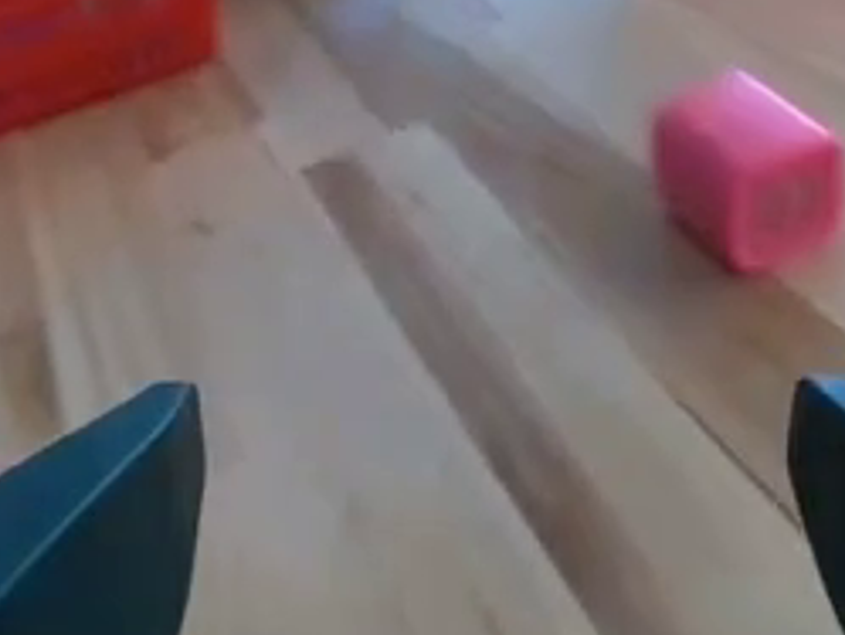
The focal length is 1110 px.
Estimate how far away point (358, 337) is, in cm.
28.5
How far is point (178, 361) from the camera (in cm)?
29.1
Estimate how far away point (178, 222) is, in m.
0.345
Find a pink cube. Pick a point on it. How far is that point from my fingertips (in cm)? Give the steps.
Where the fingertips would meet: pixel (523, 417), depth ~ 10.9 cm
Pink cube: pixel (744, 161), depth ~ 25.9 cm
Ahead = object depth - fingertip depth = 25.9 - 10.9 = 15.0 cm
Right of the fingertips ~ 6.7 cm
Down from the fingertips ~ -3.4 cm
Distance = sqrt(ahead**2 + right**2 + down**2) = sqrt(15.0**2 + 6.7**2 + (-3.4)**2) = 16.8 cm
